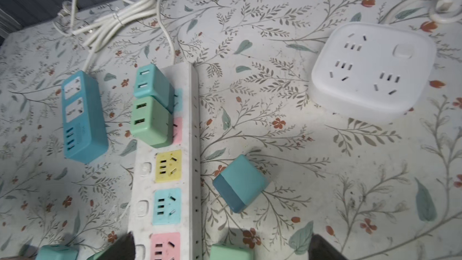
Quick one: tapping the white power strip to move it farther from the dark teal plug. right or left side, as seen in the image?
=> Right
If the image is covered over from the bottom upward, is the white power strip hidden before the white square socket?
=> Yes
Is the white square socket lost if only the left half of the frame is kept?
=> Yes
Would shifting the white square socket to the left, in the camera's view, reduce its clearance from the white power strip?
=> Yes
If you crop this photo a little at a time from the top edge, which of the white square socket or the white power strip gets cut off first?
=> The white square socket
